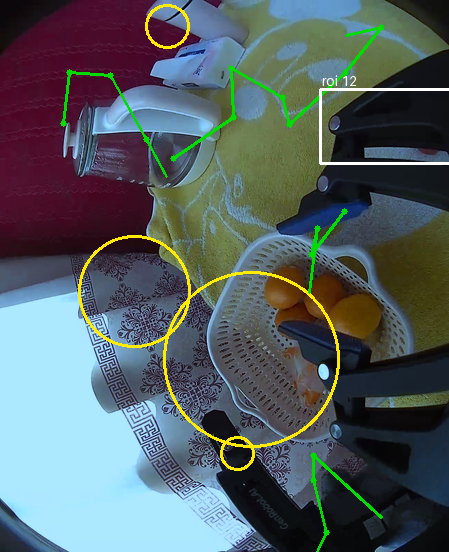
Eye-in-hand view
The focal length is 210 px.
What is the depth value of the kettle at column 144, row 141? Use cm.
21.0 centimeters
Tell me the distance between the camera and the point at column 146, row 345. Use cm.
48.8 centimeters
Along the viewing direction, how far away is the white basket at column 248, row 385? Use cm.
20.4 centimeters
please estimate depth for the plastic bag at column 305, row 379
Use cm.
16.2 centimeters
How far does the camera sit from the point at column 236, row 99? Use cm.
21.7 centimeters
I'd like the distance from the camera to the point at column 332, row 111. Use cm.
14.3 centimeters
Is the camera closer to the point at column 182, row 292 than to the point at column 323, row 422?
no
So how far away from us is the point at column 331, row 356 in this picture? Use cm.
7.3 centimeters
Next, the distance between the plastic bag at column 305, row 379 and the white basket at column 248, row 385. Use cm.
6.7 centimeters
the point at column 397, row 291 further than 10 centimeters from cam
yes
